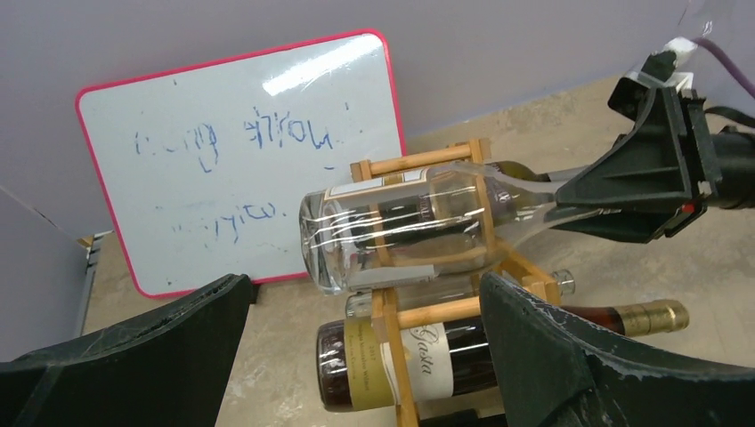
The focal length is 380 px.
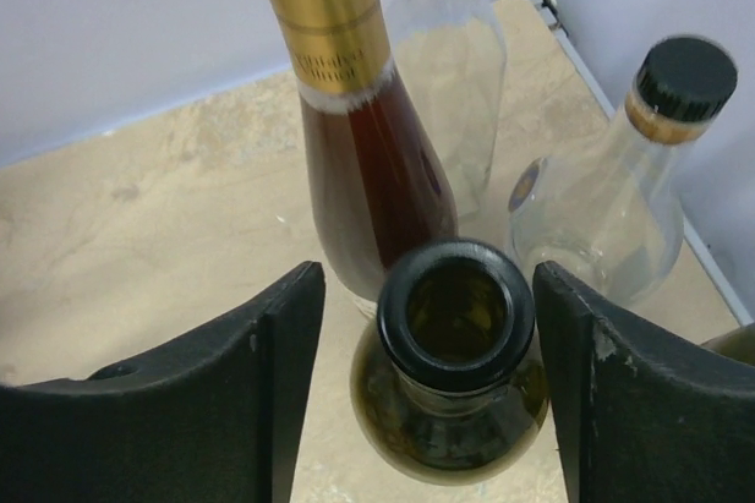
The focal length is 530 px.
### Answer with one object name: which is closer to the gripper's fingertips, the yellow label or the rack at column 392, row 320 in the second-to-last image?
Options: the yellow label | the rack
the rack

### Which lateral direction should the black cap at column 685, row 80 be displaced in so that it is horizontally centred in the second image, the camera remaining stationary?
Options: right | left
left

